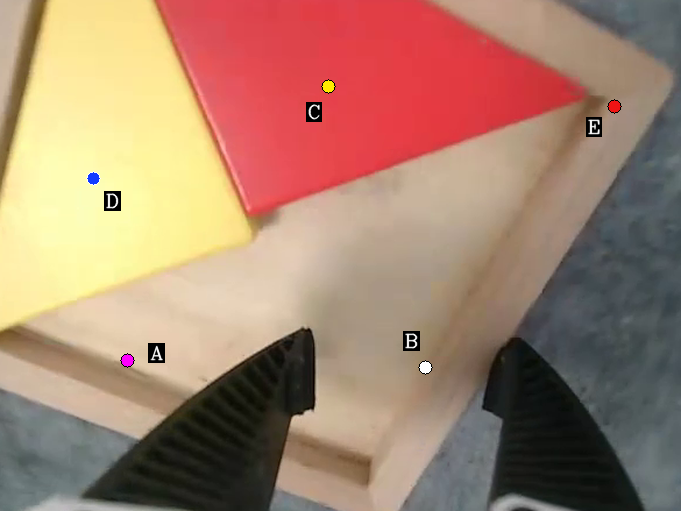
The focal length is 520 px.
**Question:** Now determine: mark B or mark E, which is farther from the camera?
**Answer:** Of mark B and mark E, the camera is farther from mark B.

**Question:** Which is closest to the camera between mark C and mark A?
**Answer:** Out of mark C and mark A, closest to the camera is mark C.

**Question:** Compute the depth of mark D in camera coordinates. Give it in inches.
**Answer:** The photo places mark D at a depth of 4.5 in.

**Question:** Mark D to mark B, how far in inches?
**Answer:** Straight-line distance, mark D to mark B: 3.5 in.

